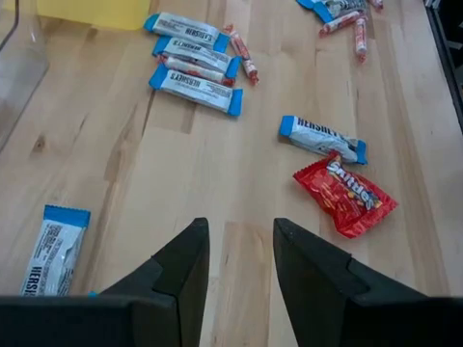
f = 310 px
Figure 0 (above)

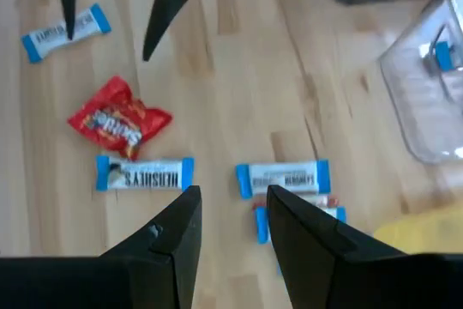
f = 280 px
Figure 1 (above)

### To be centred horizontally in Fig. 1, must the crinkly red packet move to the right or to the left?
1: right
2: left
1

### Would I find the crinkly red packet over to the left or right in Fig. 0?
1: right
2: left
1

